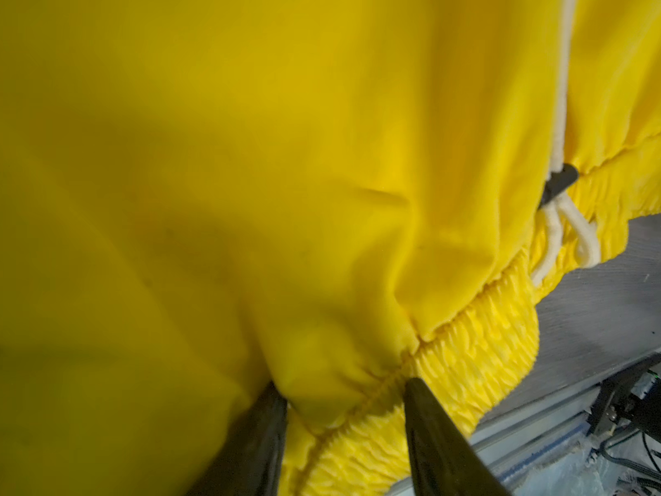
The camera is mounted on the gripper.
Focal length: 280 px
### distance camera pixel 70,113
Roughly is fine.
6cm

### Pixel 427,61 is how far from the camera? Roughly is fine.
7cm

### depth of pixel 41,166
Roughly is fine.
6cm

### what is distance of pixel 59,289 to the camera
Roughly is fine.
6cm

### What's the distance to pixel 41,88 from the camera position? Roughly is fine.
6cm

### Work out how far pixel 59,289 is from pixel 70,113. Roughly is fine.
4cm

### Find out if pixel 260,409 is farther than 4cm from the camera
yep

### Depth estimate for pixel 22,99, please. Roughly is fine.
6cm

